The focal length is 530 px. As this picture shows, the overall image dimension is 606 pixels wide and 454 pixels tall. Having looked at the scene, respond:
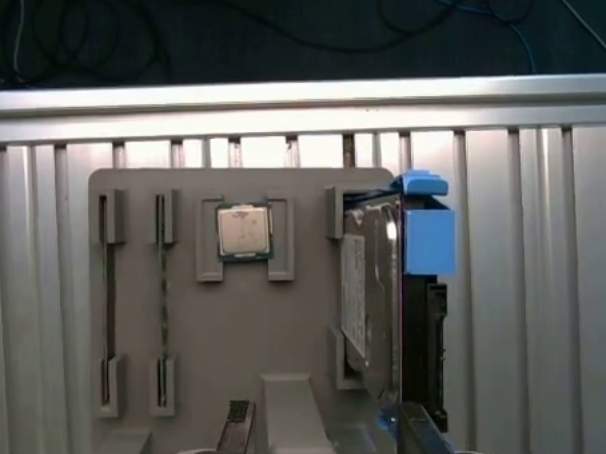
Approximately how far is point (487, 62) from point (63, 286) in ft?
3.727

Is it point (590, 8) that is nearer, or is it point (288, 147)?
point (288, 147)

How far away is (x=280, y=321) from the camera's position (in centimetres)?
36.1

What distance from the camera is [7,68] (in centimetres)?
115.9

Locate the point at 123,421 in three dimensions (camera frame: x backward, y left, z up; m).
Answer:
(-0.354, 0.122, -0.132)

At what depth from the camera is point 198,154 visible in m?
0.364

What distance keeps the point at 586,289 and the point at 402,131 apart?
0.578 ft

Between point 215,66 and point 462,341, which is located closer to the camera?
point 462,341

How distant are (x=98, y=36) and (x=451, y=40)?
2.645 feet

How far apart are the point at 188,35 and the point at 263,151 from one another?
91.9 centimetres

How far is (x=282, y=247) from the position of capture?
13.95 inches

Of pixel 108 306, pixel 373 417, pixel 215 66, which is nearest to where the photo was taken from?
pixel 108 306

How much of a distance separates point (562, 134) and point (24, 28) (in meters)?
1.186

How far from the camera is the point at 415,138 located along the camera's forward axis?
37.6 cm

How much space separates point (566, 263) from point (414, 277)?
0.727ft

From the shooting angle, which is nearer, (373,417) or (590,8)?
(373,417)

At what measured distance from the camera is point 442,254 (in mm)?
214

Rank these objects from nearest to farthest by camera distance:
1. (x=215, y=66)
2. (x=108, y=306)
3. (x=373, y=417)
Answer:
(x=108, y=306) < (x=373, y=417) < (x=215, y=66)

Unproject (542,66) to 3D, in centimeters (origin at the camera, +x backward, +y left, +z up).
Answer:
(-123.9, -56.1, 37.7)

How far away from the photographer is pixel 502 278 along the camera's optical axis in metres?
0.381

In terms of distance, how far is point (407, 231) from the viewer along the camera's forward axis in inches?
8.37

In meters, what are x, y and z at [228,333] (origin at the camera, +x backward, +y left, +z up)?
(-0.359, 0.050, -0.072)

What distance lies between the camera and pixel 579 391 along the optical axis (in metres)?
0.386
